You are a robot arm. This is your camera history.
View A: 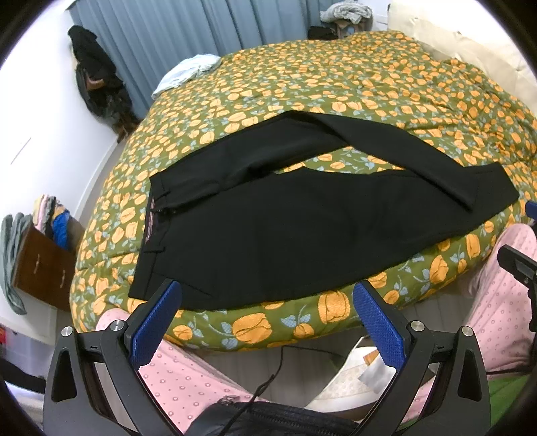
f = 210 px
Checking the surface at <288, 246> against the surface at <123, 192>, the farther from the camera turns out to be the surface at <123, 192>.
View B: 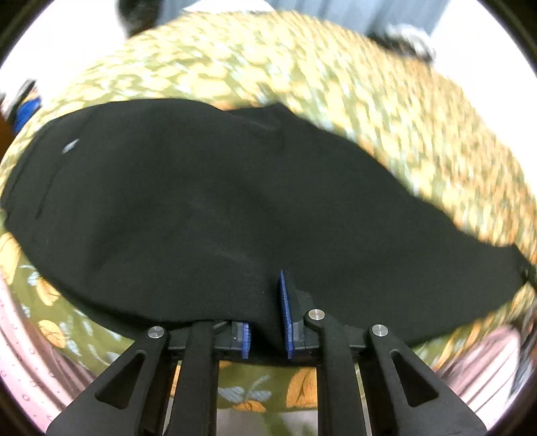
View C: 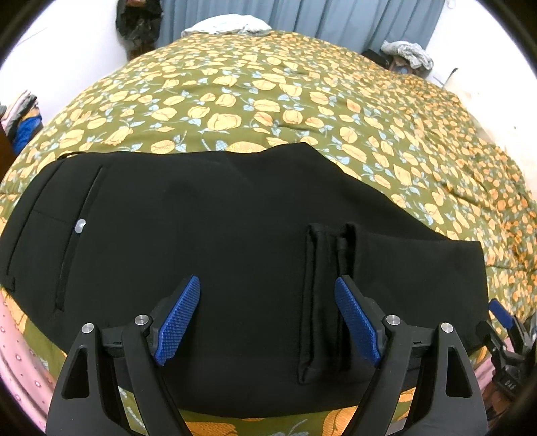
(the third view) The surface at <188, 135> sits 225 millimetres from the camera.
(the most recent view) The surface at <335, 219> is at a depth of 185 millimetres.
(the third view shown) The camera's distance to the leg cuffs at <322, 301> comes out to 144 millimetres.
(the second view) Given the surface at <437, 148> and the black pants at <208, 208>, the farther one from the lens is the surface at <437, 148>.
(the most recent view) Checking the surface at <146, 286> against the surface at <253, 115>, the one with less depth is the surface at <146, 286>.
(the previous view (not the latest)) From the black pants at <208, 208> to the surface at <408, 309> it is 206 millimetres.
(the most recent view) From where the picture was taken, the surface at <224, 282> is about 138 millimetres away.
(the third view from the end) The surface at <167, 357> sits 221 millimetres from the camera.
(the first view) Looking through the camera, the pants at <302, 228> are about 321 millimetres away.
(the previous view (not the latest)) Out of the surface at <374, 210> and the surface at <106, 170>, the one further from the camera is the surface at <374, 210>.
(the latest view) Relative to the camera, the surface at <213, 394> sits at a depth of 97 millimetres.
